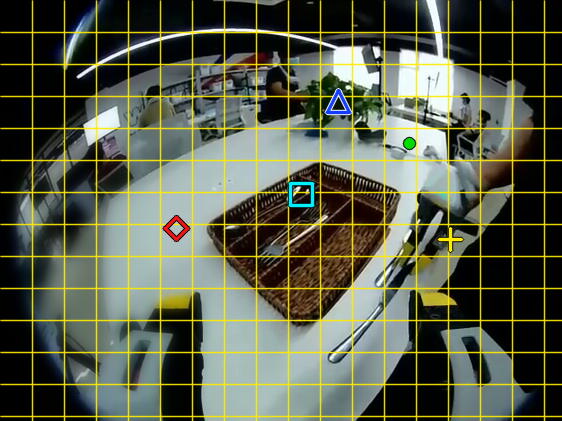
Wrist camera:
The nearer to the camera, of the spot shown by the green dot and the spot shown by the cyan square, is the spot shown by the cyan square.
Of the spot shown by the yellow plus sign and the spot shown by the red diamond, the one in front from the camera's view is the spot shown by the yellow plus sign.
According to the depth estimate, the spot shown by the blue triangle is 668 mm from the camera.
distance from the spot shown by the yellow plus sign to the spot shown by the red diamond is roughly 583 mm
